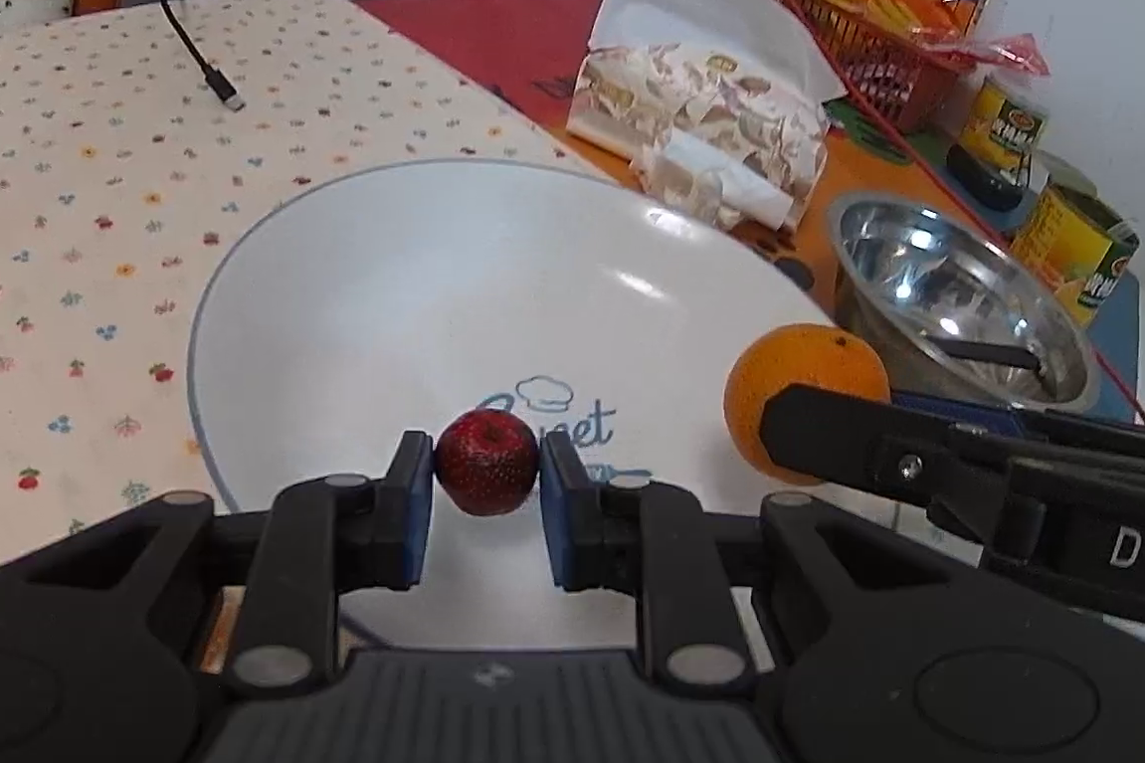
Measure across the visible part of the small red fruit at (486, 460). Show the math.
Physical span ≈ 2.1 cm
Opposite edges: (486, 409), (486, 515)
Apparent span = 515 - 409 = 106 px
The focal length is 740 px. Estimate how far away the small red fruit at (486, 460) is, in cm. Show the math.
Distance = focal length · physical span / apparent span = 740 · 2.1 / 106 = 14.7 cm
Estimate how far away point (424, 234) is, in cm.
25.8
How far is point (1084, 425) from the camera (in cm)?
14.2
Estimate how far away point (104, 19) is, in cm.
43.1
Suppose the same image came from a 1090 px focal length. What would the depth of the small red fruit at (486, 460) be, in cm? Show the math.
Distance = focal length · physical span / apparent span = 1090 · 2.1 / 106 = 21.6 cm
